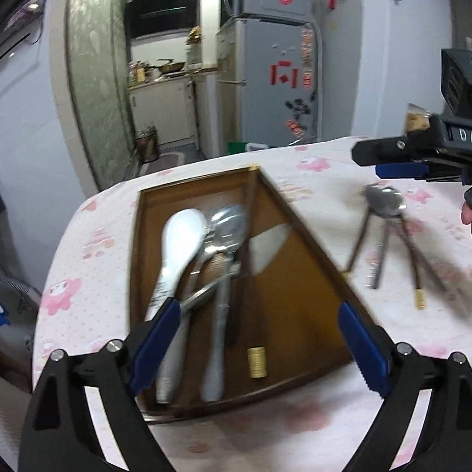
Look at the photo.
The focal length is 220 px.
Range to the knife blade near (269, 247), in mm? In this image, the depth of the knife blade near (269, 247) is roughly 223 mm.
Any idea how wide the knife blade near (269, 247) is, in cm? Measured across, the knife blade near (269, 247) comes to 3.2 cm.
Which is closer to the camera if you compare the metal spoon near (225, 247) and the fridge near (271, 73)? Depth-wise, of the metal spoon near (225, 247) and the fridge near (271, 73), the nearer is the metal spoon.
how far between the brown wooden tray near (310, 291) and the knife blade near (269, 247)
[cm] Straight-line distance, the brown wooden tray near (310, 291) to the knife blade near (269, 247): 6.2 cm.
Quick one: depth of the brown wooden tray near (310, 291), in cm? In camera coordinates, the brown wooden tray near (310, 291) has a depth of 18.6 cm.
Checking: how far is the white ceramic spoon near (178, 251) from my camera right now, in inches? The depth of the white ceramic spoon near (178, 251) is 8.0 in.
